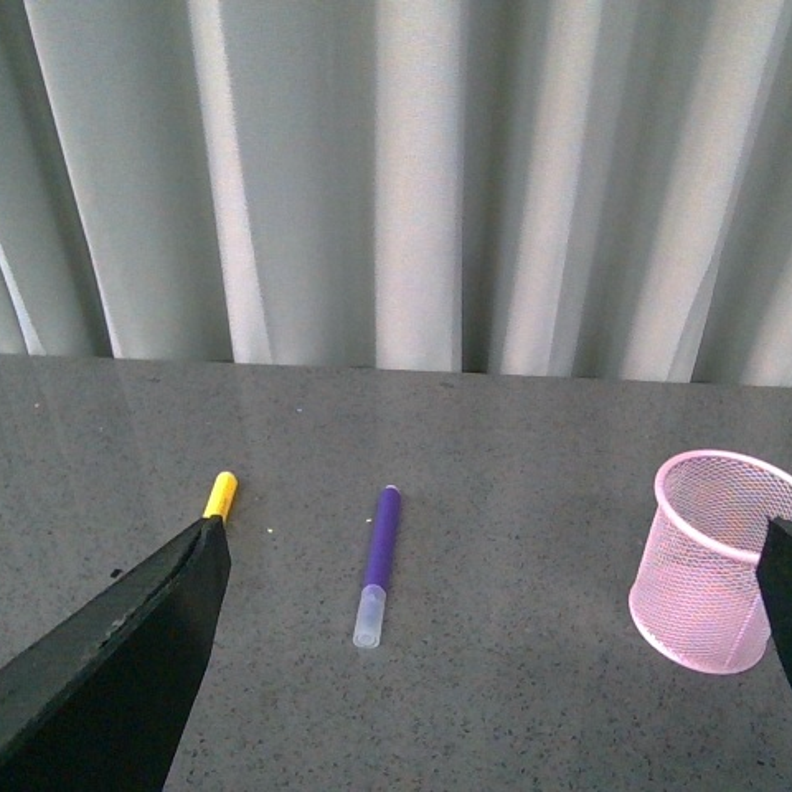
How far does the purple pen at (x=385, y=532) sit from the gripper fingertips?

About 14.1 in.

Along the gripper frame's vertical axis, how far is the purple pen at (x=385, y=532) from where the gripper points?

9.1 in down.

